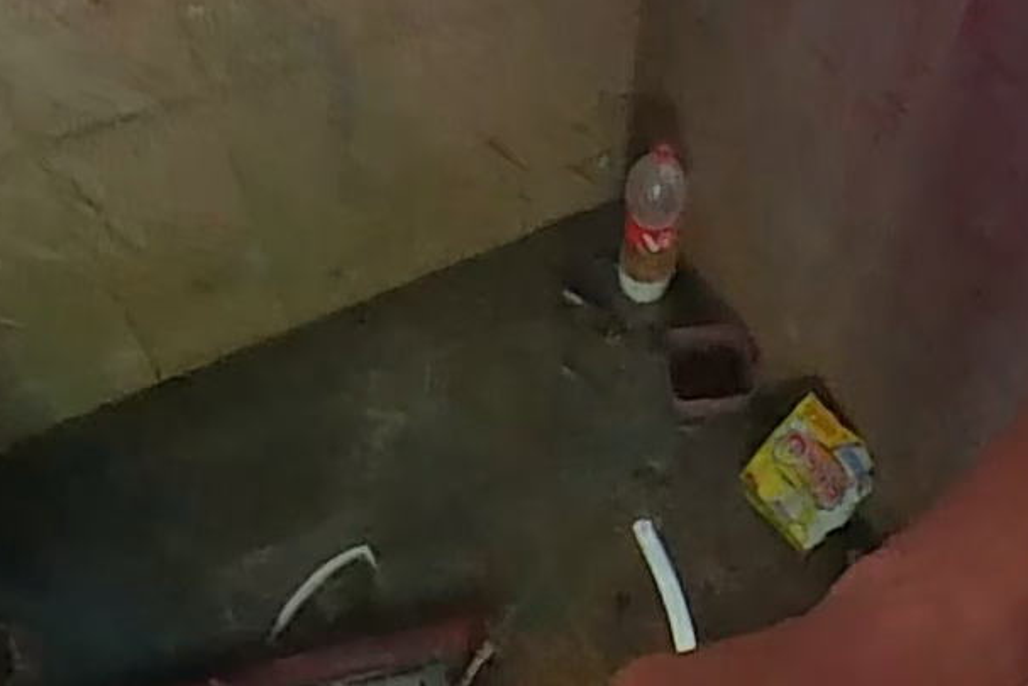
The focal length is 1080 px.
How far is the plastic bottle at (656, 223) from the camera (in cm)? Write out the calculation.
Edge pixels: (661, 143), (643, 304)
True size ~ 23.6 cm
Size in pixels = sqrt((661 - 643)**2 + (304 - 143)**2) = 162 px
Depth = focal length * true size / size in pixels = 1080 * 23.6 / 162 = 157.3 cm
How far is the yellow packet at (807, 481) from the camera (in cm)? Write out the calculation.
Edge pixels: (764, 519), (853, 430)
True size ~ 17.1 cm
Size in pixels = sqrt((853 - 764)**2 + (519 - 430)**2) = 126 px
Depth = focal length * true size / size in pixels = 1080 * 17.1 / 126 = 146.6 cm
